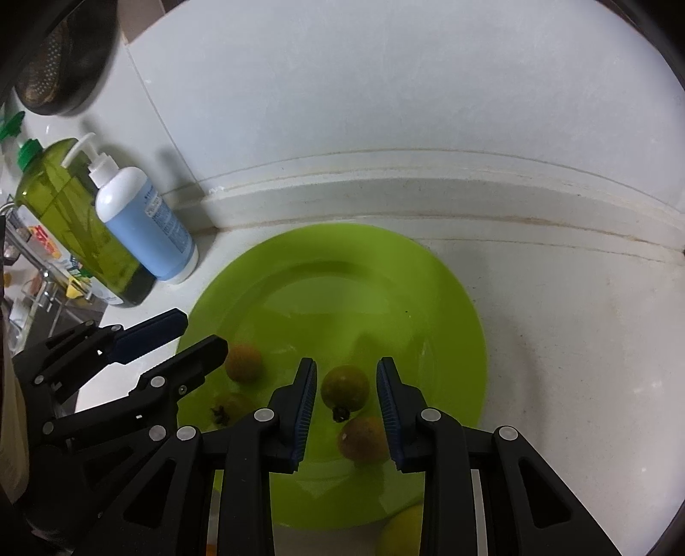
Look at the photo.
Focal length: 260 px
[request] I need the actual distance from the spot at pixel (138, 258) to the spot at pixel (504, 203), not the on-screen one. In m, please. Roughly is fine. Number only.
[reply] 0.36
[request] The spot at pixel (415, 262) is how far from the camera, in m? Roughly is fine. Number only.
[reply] 0.18
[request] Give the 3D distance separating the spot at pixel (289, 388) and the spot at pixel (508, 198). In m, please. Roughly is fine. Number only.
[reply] 0.23
